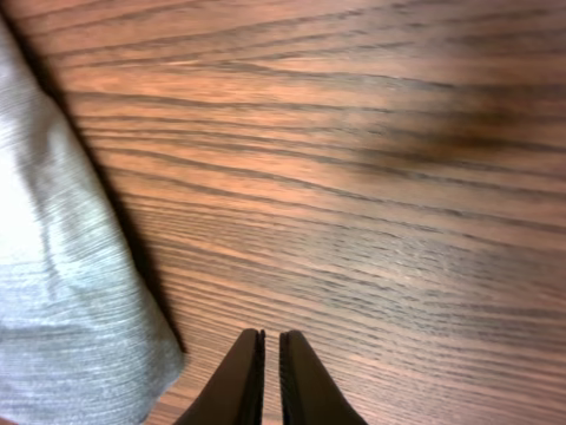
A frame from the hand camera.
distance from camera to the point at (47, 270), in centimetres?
Around 15.8 centimetres
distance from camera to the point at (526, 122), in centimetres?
Around 10.0 centimetres
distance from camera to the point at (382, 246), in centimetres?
Around 12.9 centimetres
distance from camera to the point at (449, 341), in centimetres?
Around 13.6 centimetres
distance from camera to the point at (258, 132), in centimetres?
Around 12.8 centimetres
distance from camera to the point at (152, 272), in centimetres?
Around 17.8 centimetres
